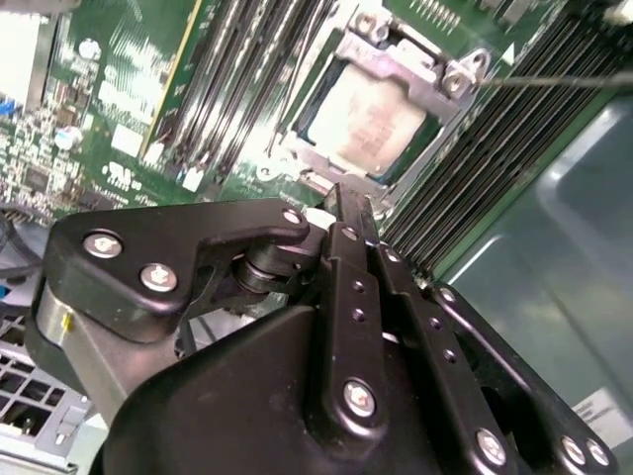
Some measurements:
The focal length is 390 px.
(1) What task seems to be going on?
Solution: Working on a computer's motherboard, near the processor
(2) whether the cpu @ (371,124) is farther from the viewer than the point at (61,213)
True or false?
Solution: false
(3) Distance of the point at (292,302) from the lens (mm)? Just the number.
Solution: 119
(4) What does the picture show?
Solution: A black robotic hand with several jointed fingers reaches over a green computer motherboard with a processor in a metal-framed socket and rows of dark memory slots.
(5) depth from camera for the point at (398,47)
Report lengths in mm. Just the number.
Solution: 159
